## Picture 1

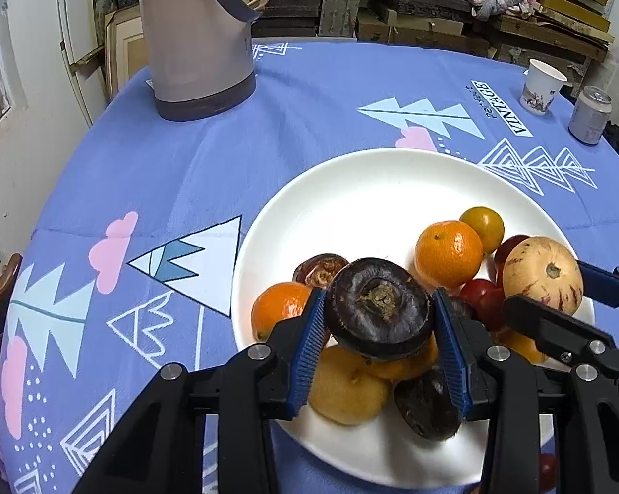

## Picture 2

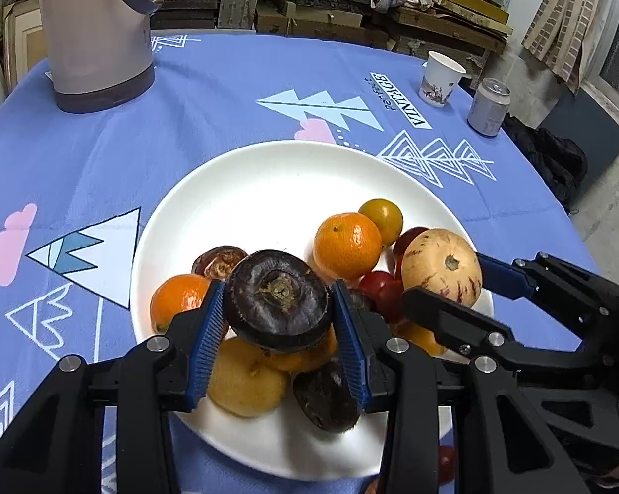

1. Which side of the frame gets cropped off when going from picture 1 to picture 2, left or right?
left
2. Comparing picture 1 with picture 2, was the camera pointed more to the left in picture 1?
yes
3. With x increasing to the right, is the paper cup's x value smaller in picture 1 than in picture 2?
no
